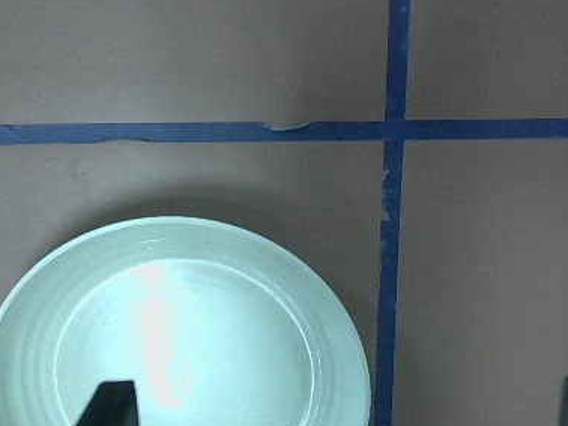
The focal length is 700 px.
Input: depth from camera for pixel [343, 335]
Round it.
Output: Approximately 36 cm
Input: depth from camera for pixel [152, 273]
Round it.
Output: Approximately 36 cm
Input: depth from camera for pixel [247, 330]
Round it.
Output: Approximately 37 cm
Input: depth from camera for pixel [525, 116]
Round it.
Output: Approximately 34 cm
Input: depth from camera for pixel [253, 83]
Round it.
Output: Approximately 34 cm
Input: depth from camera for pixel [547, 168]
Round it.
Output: Approximately 35 cm
